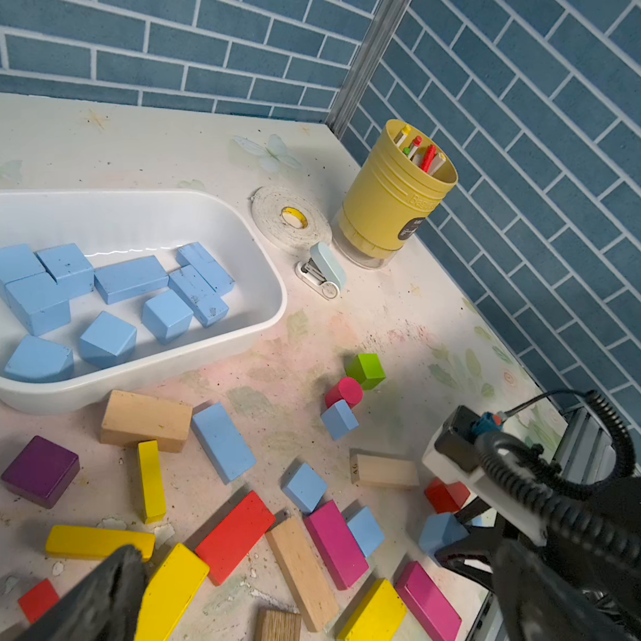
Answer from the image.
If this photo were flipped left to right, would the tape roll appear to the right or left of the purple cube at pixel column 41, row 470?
Left

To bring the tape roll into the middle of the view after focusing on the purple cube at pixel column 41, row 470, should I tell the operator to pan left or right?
Right

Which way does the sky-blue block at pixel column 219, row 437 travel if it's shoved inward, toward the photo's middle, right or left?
Right

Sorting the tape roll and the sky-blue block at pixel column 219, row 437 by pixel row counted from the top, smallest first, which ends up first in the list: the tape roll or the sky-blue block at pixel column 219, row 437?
The tape roll

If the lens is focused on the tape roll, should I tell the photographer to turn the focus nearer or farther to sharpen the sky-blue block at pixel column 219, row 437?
Nearer

